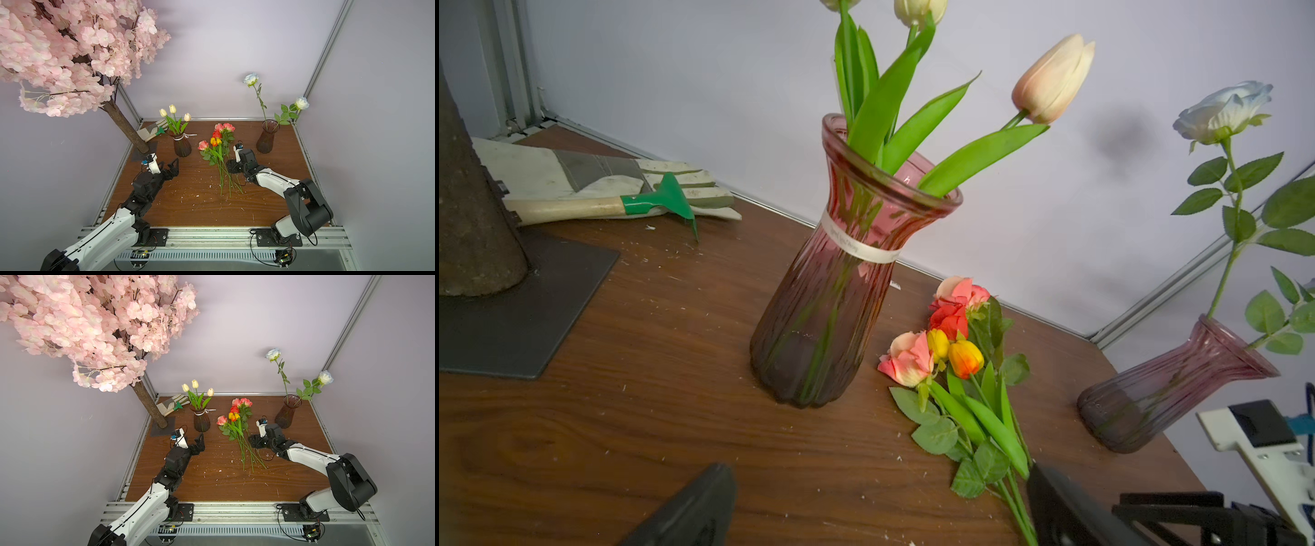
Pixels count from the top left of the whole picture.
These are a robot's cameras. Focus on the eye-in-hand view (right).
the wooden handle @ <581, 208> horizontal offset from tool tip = Left by 29 cm
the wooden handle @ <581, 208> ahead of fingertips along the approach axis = 25 cm
